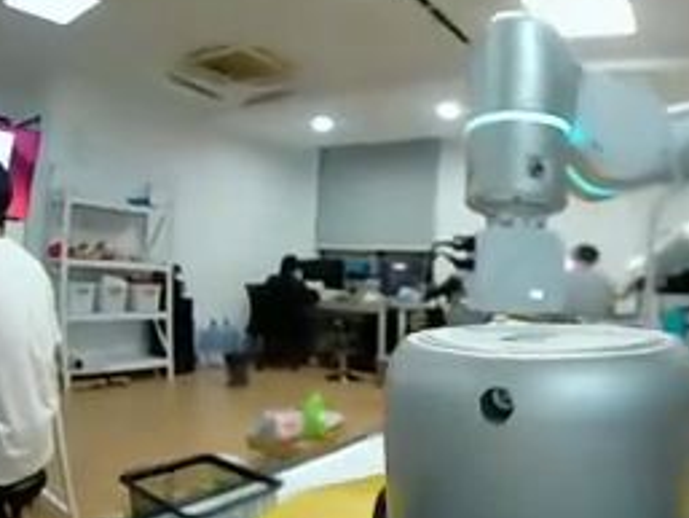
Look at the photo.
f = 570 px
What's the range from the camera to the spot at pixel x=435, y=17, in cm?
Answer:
334.6 cm
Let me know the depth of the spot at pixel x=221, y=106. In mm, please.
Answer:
5366 mm
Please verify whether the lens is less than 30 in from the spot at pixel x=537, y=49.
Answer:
yes
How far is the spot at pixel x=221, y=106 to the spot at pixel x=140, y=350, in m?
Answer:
2.360 m
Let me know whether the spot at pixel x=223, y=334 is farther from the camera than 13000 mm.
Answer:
no
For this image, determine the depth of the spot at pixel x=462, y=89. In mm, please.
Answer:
4551 mm
